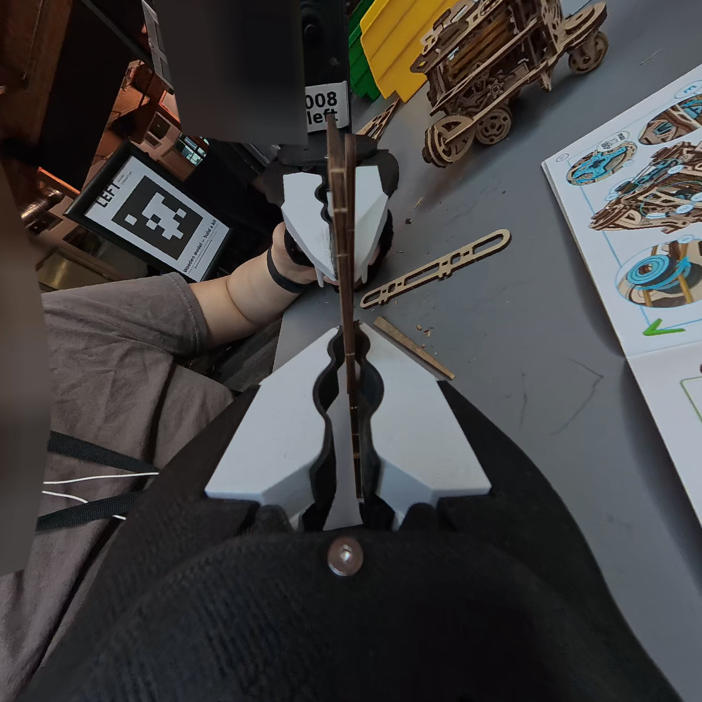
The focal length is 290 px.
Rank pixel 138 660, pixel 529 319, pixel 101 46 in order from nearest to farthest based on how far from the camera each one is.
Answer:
pixel 138 660
pixel 529 319
pixel 101 46

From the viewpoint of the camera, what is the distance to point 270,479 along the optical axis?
0.219 ft

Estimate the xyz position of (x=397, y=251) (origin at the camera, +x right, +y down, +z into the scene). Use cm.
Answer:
(4.4, -9.4, 27.7)

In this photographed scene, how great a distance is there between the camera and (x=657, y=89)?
16.3 cm

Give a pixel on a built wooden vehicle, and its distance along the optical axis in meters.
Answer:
(494, 76), 0.217 meters

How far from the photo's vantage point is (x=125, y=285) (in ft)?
1.267

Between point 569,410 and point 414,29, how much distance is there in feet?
1.738

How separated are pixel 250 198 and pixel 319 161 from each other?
1.196 m

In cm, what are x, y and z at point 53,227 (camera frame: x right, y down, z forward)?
(-501.4, -208.0, 496.5)

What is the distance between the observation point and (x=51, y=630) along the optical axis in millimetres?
207

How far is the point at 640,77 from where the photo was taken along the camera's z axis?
175 mm

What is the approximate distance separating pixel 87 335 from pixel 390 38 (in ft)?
1.781

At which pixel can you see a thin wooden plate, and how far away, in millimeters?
(347,289), 103 millimeters

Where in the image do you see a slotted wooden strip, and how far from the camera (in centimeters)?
(437, 273), 21.8 centimeters

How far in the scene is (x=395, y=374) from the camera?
99 mm

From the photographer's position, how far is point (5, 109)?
12.808 ft

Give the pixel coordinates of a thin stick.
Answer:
(414, 349)

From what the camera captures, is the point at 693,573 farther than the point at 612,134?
No

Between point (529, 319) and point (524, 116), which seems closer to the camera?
point (529, 319)

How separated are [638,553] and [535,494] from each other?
0.216 feet

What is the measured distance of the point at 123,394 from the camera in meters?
0.320
